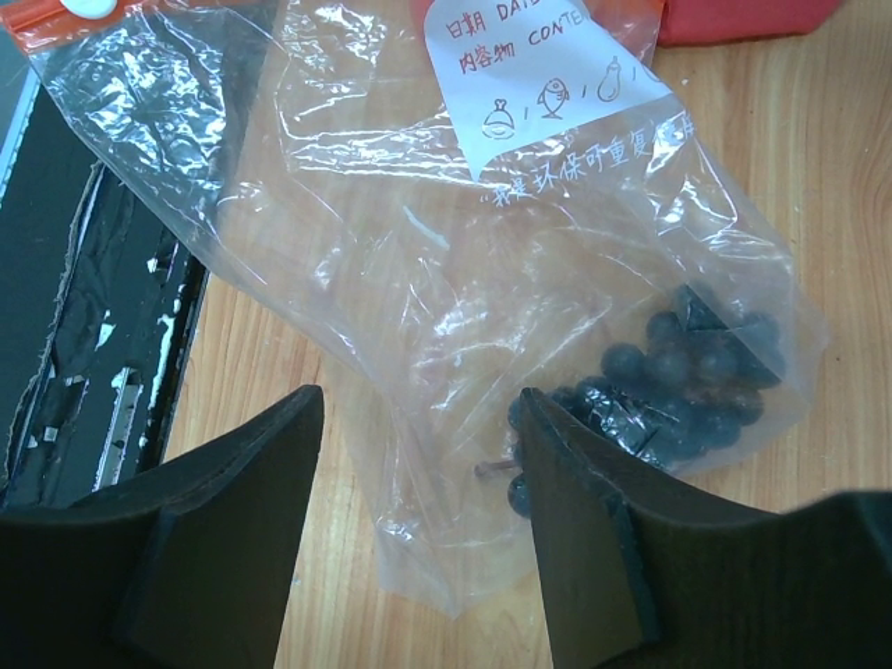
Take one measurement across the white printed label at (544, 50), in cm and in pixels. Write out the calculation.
Actual size ≈ 5.1 cm
Opposite edges: (442, 95), (601, 26)
Size in pixels = sqrt((601 - 442)^2 + (95 - 26)^2) = 173 px
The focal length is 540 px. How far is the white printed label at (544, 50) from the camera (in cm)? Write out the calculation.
Distance = focal length * actual size / size in pixels = 540 * 5.1 / 173 = 15.9 cm
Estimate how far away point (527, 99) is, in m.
0.170
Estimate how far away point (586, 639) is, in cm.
8.5
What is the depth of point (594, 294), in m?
0.268
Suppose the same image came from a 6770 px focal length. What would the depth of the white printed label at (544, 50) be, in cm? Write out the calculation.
Distance = focal length * actual size / size in pixels = 6770 * 5.1 / 173 = 199.6 cm
